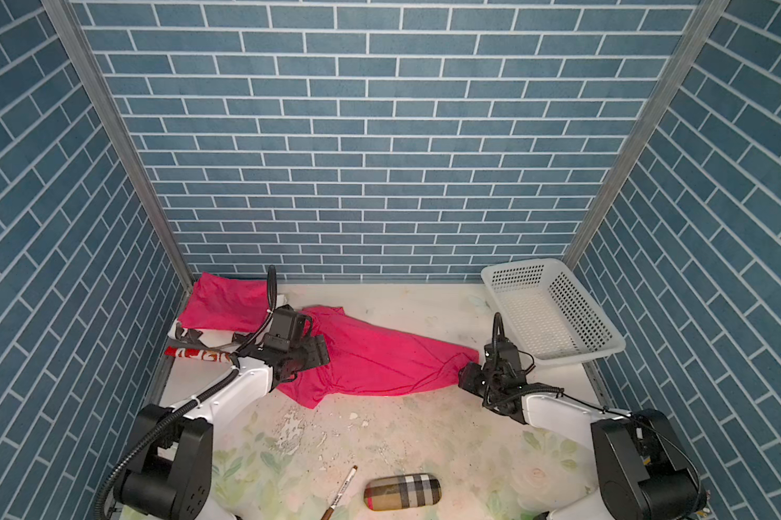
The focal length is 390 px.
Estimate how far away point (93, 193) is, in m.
0.824
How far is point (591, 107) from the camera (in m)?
0.869
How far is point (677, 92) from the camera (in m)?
0.815
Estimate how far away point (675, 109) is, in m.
0.826
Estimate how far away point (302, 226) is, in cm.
110.6
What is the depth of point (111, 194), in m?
0.881
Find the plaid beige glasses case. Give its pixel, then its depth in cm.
(397, 491), 80.1 cm
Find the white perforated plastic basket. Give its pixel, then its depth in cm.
(559, 314), 114.9 cm
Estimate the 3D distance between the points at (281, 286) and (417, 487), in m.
0.721
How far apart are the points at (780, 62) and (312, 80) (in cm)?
80.2
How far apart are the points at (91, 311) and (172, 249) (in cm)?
37.2
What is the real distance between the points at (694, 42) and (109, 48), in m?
1.153
